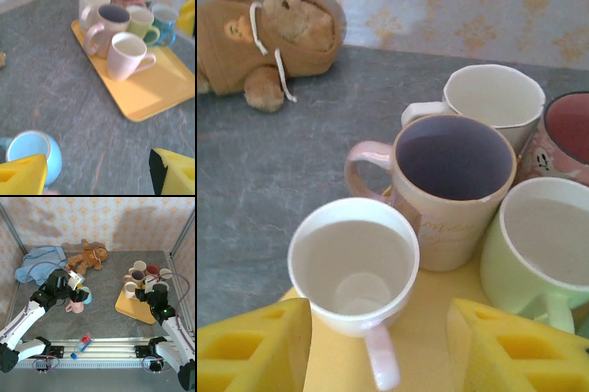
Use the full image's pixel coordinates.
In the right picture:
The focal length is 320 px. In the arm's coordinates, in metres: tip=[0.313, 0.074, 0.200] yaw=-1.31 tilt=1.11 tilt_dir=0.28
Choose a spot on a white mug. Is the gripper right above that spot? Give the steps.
White mug: at (353, 265)
Where the gripper would land: (387, 371)
Gap right in the image ≈ -0.029 m
Gap up in the image ≈ 0.092 m
Image right, in the arm's axes = (cos(yaw), sin(yaw)) = (cos(-1.31), sin(-1.31)) = (0.258, -0.966)
Image up, in the arm's axes = (-sin(yaw), cos(yaw)) = (0.966, 0.258)
Move = gap right × image right + gap up × image up = -0.029 × (0.258, -0.966) + 0.092 × (0.966, 0.258) = (0.081, 0.052) m
Target = tip + move = (0.313, 0.074) + (0.081, 0.052) = (0.394, 0.126) m
Distance to move = √(0.081² + 0.052²) = 0.096 m
Lined up (within 0.02 m)? 0.096 ≥ 0.02, so no
